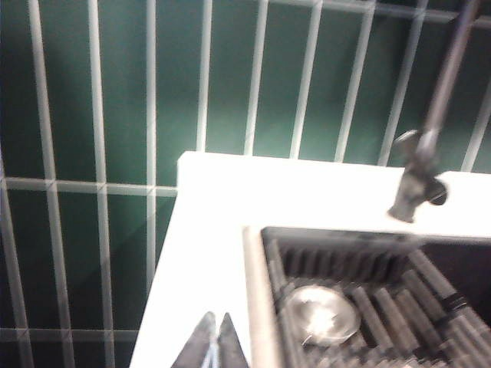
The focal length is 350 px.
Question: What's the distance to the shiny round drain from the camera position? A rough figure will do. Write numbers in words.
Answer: forty centimetres

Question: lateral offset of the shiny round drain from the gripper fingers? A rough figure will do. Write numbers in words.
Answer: right: nine centimetres

